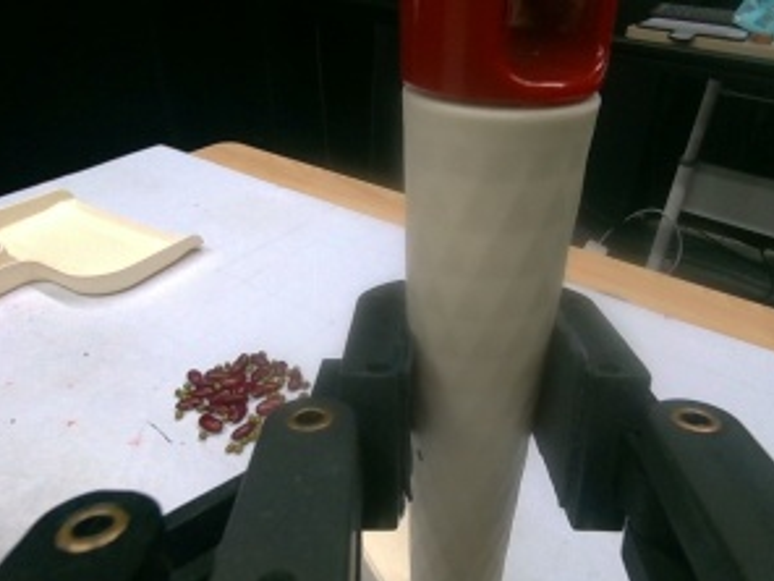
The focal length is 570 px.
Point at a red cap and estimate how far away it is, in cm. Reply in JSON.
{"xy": [490, 51], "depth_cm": 6.3}
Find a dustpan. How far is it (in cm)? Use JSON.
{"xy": [58, 242], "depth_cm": 48.2}
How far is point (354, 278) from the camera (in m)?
0.454
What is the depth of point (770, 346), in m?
0.435
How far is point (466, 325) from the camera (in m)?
0.083
